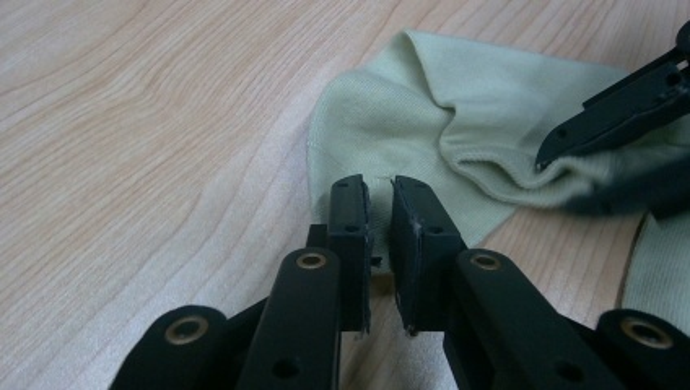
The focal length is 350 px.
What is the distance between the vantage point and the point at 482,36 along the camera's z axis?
0.503 ft

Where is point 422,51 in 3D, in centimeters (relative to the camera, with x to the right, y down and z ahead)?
(2.5, -4.8, 11.6)

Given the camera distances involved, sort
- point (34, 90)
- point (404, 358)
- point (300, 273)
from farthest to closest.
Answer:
point (34, 90)
point (404, 358)
point (300, 273)

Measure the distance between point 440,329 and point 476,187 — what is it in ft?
0.154

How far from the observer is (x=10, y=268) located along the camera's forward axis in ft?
0.345

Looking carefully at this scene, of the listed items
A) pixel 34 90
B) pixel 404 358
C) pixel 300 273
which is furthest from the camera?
pixel 34 90

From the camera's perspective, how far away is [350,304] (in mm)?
76

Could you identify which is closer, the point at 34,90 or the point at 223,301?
the point at 223,301

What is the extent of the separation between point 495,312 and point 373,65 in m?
0.099

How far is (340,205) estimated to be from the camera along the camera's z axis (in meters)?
0.084

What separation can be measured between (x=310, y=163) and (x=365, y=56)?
0.215 feet

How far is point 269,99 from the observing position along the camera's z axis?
13.5cm

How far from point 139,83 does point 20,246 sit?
0.226ft

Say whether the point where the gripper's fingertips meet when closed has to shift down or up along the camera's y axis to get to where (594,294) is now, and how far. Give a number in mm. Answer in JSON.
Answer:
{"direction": "down", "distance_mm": 23}

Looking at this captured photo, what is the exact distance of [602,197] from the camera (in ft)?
0.290

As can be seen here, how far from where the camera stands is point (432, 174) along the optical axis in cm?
10.6

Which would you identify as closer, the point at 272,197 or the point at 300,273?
the point at 300,273

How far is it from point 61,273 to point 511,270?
0.123 meters

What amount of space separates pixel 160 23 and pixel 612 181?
17.6 centimetres

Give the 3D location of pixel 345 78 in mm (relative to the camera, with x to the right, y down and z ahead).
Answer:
(0, -36, 110)

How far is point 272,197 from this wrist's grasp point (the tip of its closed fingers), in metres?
0.035

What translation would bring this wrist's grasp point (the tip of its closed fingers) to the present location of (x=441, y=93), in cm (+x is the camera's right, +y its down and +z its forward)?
(2.2, -4.1, 0.2)

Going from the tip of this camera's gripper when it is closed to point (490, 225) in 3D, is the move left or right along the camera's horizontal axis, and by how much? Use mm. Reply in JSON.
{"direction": "right", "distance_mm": 32}

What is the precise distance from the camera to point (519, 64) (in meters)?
0.132

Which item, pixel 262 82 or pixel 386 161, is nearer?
pixel 386 161

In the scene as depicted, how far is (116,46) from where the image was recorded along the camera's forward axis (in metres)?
0.145

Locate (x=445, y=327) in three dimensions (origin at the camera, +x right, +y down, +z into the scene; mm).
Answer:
(21, 28, 75)
